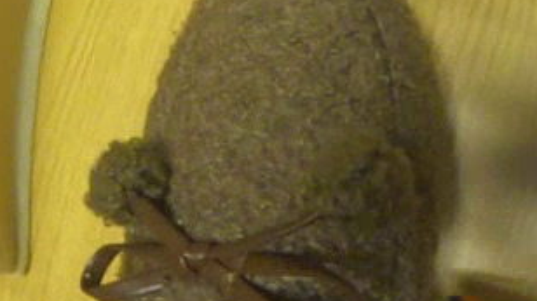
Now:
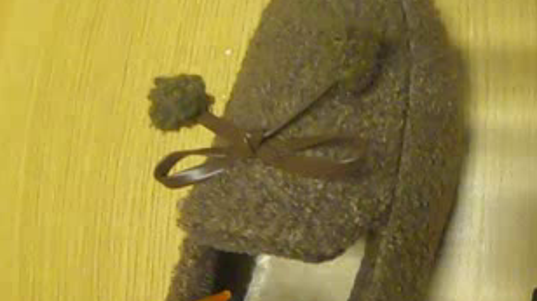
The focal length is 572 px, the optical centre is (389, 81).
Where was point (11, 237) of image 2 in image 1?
out of view
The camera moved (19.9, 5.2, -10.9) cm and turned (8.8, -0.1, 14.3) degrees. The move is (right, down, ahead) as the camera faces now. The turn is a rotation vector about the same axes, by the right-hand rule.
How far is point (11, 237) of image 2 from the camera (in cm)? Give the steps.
Same point in image 1: out of view, so can't triangulate
Depth ≈ 27.2 cm
